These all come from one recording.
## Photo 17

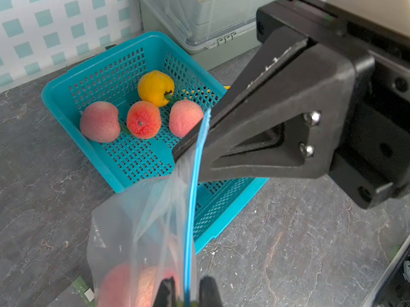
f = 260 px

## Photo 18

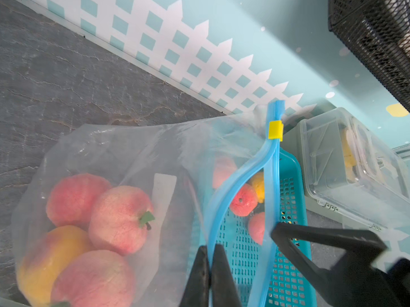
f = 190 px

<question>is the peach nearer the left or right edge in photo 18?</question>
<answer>left</answer>
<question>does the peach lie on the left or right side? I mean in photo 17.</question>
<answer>left</answer>
